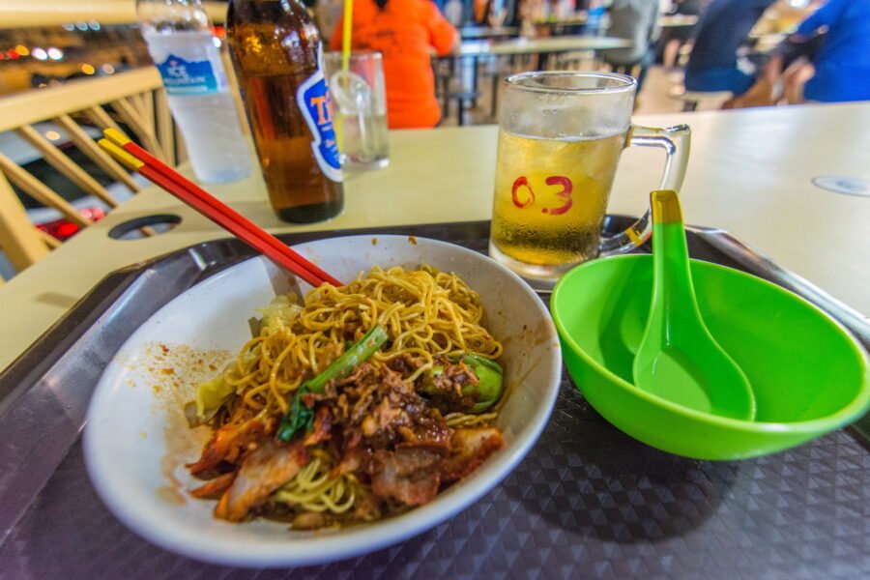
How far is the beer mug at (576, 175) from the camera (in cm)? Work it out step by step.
Opposite edges: (552, 71), (552, 286)
Physical span across the line of sight ~ 14.6 cm
Apparent span = 286 - 71 = 215 px
Focal length ~ 530 px
Distance = focal length * physical span / apparent span = 530 * 14.6 / 215 = 36.0 cm
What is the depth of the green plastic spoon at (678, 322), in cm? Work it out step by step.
Opposite edges: (655, 190), (743, 420)
Physical span across the line of sight ~ 14.5 cm
Apparent span = sqrt((743 - 655)**2 + (420 - 190)**2) = 246 px
Distance = focal length * physical span / apparent span = 530 * 14.5 / 246 = 31.2 cm
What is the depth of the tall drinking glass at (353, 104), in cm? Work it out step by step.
Opposite edges: (352, 53), (365, 170)
Physical span across the line of sight ~ 13.4 cm
Apparent span = sqrt((365 - 352)**2 + (170 - 53)**2) = 118 px
Distance = focal length * physical span / apparent span = 530 * 13.4 / 118 = 60.2 cm
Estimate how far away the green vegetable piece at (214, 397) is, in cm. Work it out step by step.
Opposite edges: (228, 374), (195, 413)
Physical span across the line of sight ~ 2.8 cm
Apparent span = sqrt((228 - 195)**2 + (413 - 374)**2) = 51 px
Distance = focal length * physical span / apparent span = 530 * 2.8 / 51 = 29.1 cm
